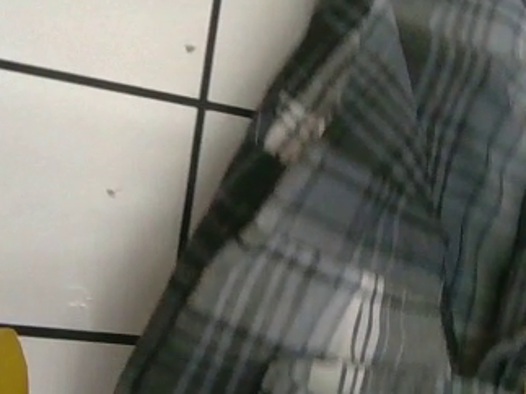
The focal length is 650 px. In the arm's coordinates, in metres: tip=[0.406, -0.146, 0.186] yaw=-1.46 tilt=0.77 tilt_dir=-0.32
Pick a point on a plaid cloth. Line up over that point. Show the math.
Plaid cloth: pixel (429, 204)
Where the gripper would land: (106, 305)
Gap right in the picture: about 0.130 m
Gap up in the picture: about 0.042 m
Picture right, in the arm's axes = (cos(yaw), sin(yaw)) = (cos(-1.46), sin(-1.46)) = (0.111, -0.994)
Picture up, in the arm's axes = (-sin(yaw), cos(yaw)) = (0.994, 0.111)
Move = gap right * picture right + gap up * picture up = 0.130 * (0.111, -0.994) + 0.042 * (0.994, 0.111) = (0.056, -0.125) m
New position = tip + move = (0.406, -0.146) + (0.056, -0.125) = (0.462, -0.271) m
Length of the move = sqrt(0.056^2 + (-0.125)^2) = 0.137 m
Lined up to begin with (within 0.02 m)? 0.137 >= 0.02, so no
